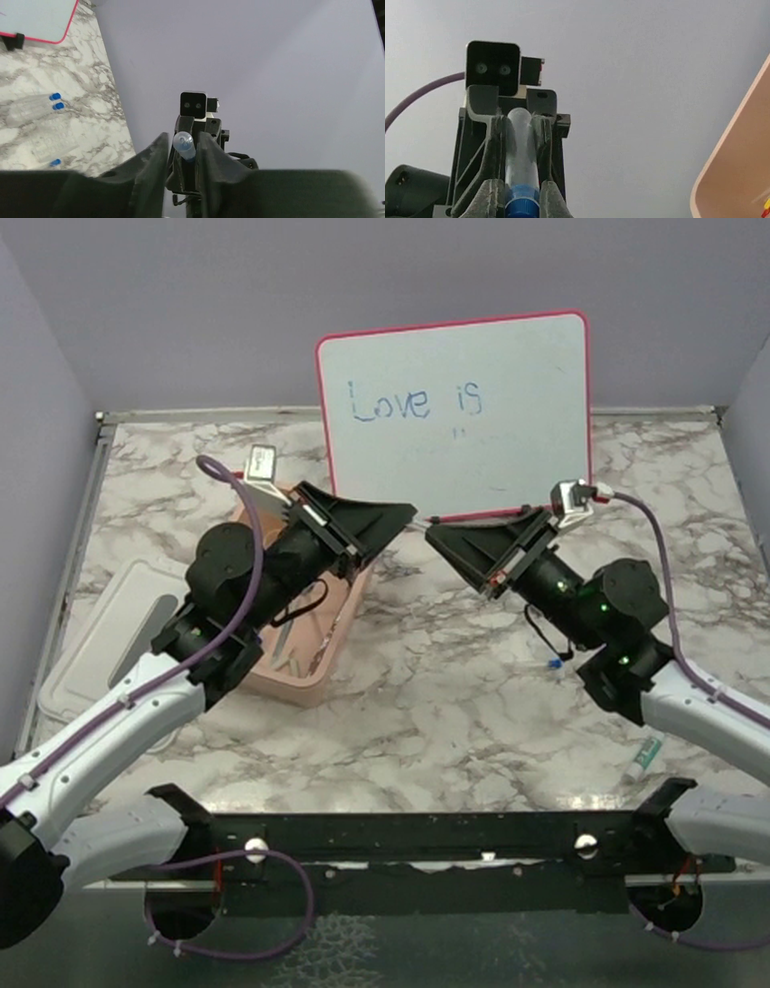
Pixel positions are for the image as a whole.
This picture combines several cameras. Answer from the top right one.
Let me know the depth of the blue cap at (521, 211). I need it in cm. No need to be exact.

~11 cm

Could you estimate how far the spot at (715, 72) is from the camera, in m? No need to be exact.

~0.75 m

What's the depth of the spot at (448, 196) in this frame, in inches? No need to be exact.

~11 in

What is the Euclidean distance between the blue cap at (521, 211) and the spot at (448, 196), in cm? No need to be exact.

~20 cm

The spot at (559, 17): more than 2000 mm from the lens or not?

nope

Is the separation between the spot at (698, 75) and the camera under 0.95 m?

yep

